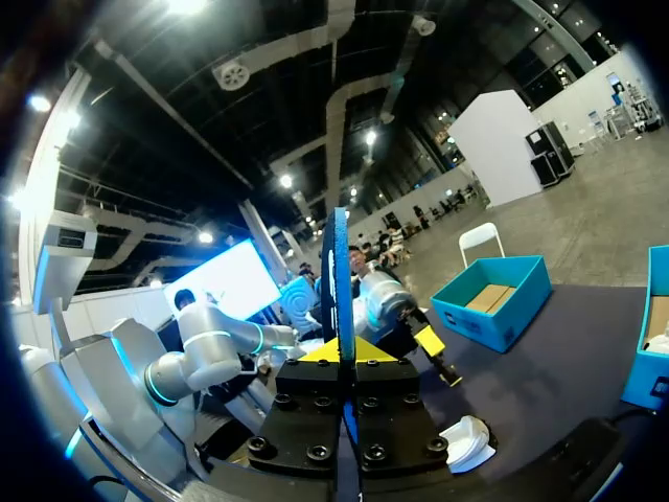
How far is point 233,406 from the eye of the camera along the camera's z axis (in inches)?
47.61

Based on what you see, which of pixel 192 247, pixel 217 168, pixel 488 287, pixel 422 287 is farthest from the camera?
pixel 192 247

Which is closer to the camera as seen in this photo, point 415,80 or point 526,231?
point 526,231

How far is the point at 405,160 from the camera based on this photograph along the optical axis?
24.449 ft

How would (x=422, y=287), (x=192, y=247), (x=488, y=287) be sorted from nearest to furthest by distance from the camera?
(x=488, y=287), (x=422, y=287), (x=192, y=247)

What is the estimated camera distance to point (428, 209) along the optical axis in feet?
24.142

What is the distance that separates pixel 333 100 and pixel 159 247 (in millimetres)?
6593

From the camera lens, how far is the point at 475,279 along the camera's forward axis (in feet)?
2.762

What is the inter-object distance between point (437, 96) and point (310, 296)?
22.762 feet

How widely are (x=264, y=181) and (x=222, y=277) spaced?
18.991 ft

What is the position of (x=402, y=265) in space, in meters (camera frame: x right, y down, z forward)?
(1.519, 0.223, 6.081)

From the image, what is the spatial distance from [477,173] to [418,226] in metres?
2.874

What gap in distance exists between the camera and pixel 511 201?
14.857 feet

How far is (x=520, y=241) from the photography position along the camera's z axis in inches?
100.78

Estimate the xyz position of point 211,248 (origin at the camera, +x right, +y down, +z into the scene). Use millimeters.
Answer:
(-4680, -300, 6462)

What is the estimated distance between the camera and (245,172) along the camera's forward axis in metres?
5.803

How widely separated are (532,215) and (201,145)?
24.509ft

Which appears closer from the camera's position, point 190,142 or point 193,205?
point 190,142

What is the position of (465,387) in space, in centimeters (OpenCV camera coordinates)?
(31.3, 34.9, 45.4)

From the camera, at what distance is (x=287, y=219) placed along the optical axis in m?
7.684

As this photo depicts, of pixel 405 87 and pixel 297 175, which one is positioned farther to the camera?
pixel 297 175

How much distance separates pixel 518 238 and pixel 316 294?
324.9 centimetres

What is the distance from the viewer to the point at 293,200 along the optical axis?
295.97 inches
